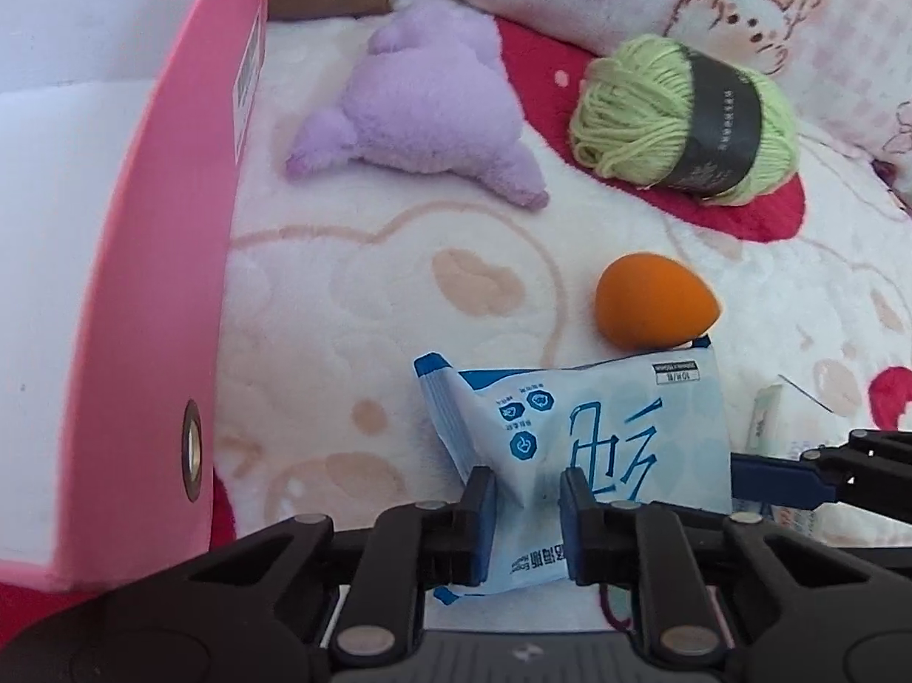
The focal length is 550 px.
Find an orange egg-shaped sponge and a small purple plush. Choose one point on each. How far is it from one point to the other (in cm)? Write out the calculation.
Orange egg-shaped sponge: at (657, 303), depth ≈ 19.6 cm
Small purple plush: at (423, 111), depth ≈ 19.4 cm
Offset across the image ≈ 11.4 cm
Depth offset = 19.6 − 19.4 = 0.2 cm
Straight-line distance = √(offset across the image² + depth offset²) = √(11.4² + 0.2²) = 11.4 cm
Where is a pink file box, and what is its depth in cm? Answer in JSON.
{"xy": [172, 264], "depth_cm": 9.9}
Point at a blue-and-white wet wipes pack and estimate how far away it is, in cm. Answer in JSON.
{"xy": [593, 429], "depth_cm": 16.7}
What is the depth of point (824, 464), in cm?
17.9
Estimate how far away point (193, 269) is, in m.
0.12
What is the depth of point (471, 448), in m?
0.16
